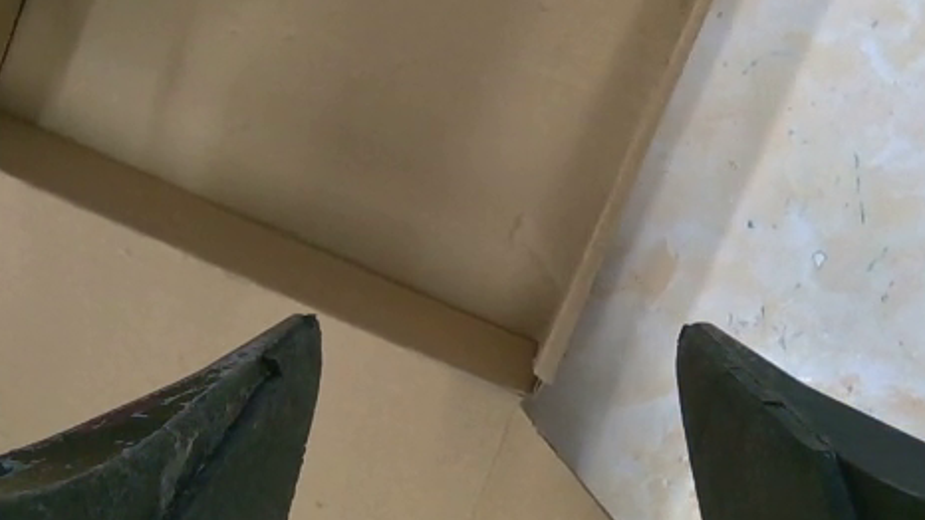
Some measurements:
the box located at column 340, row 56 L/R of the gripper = Left.
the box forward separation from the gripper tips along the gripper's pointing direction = 6.4 in.
